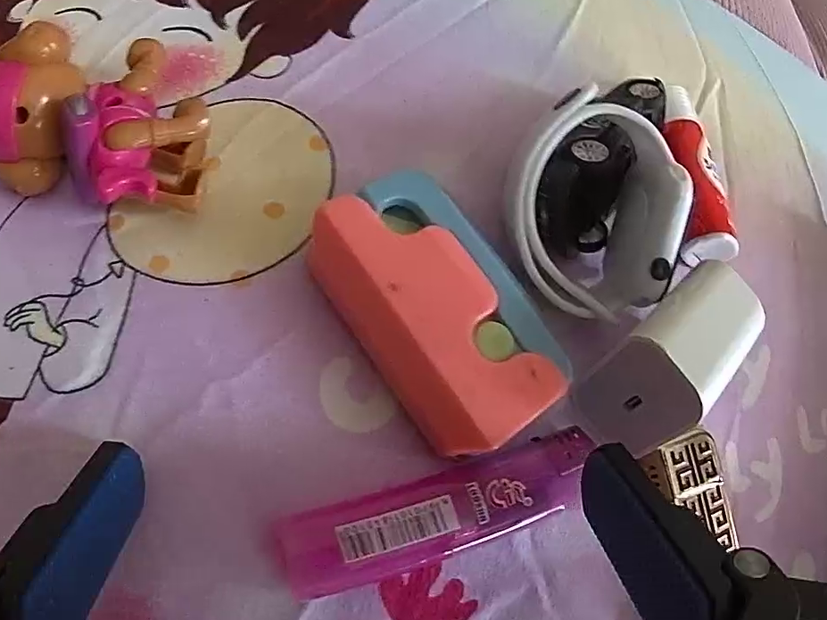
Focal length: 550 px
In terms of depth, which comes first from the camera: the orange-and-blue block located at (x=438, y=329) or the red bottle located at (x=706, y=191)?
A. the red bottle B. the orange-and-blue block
B
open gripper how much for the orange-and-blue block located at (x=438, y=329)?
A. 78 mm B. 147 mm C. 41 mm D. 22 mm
C
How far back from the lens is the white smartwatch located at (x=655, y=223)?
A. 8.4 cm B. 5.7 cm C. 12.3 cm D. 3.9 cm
C
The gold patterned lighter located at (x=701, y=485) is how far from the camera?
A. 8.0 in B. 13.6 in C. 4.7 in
C
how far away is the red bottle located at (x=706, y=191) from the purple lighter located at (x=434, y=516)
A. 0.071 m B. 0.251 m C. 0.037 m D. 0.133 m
D
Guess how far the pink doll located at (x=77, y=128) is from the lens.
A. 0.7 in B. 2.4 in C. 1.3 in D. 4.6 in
D
